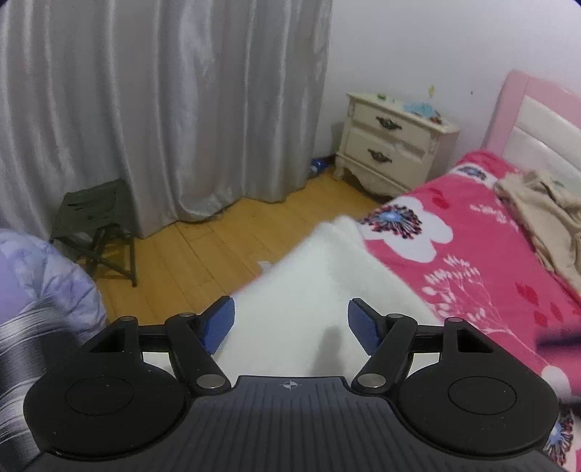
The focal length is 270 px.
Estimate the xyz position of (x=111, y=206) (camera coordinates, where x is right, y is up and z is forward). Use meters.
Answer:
(-0.569, 0.100, 0.728)

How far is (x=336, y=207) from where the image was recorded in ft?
4.372

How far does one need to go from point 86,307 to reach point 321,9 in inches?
55.11

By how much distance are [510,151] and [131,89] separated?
5.317 ft

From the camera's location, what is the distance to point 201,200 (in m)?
1.114

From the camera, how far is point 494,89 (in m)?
0.956

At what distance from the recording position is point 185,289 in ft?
2.836

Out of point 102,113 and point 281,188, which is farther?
point 281,188

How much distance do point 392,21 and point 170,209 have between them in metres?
1.496

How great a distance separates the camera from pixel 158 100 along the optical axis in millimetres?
772

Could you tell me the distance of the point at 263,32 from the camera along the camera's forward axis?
835mm

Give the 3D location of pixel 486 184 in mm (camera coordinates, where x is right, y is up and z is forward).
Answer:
(644, 178, 715)

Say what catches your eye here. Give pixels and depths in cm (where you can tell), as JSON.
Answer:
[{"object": "pink flowered bed", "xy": [472, 254], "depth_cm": 42.5}, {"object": "white fleecy garment", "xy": [309, 291]}]

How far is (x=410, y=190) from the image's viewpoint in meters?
1.210

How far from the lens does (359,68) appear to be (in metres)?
1.234

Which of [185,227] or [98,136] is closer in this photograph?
[98,136]

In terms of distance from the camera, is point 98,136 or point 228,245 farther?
point 228,245

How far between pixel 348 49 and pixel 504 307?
136.5 centimetres
